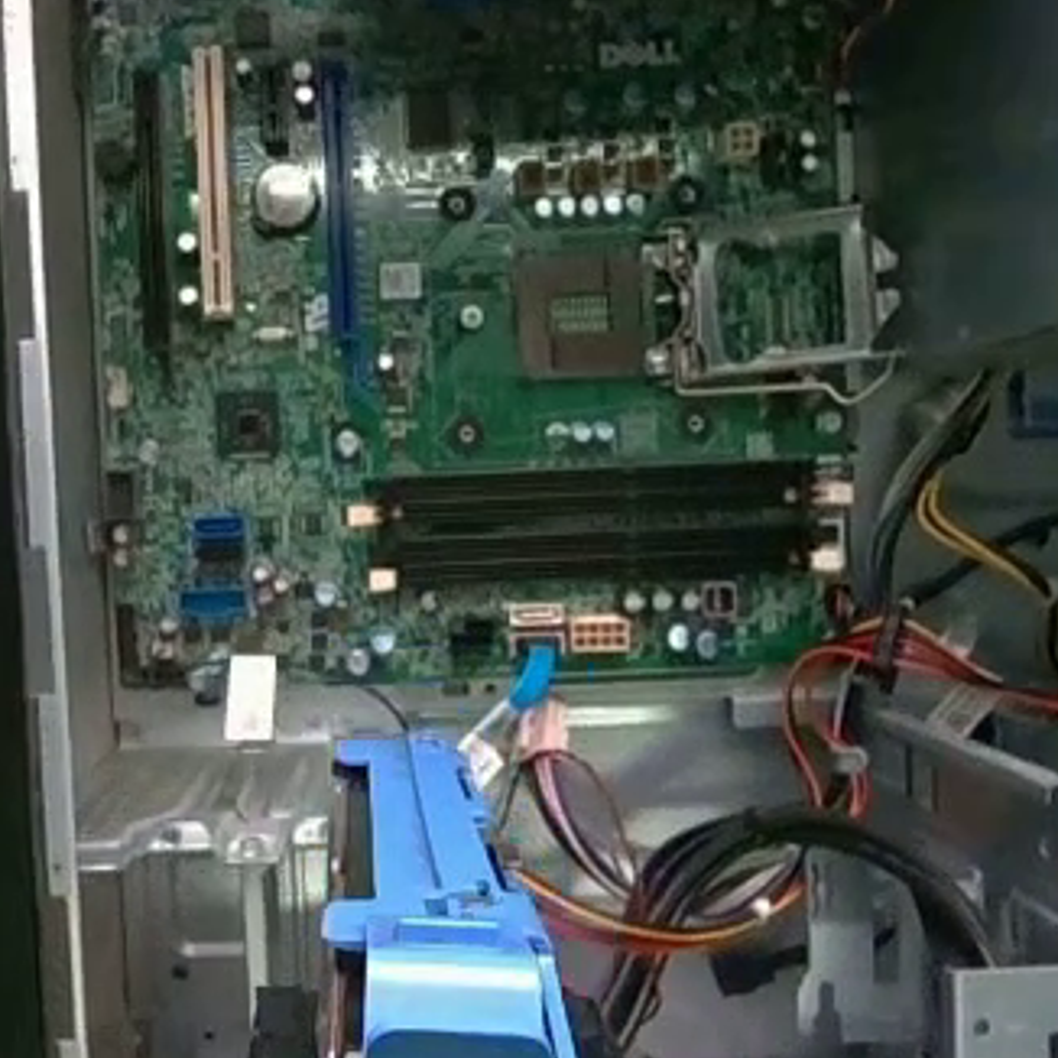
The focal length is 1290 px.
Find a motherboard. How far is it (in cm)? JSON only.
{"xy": [488, 303], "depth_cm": 42.0}
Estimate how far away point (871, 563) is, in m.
0.41
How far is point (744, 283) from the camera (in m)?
0.42
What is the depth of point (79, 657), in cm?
39.4
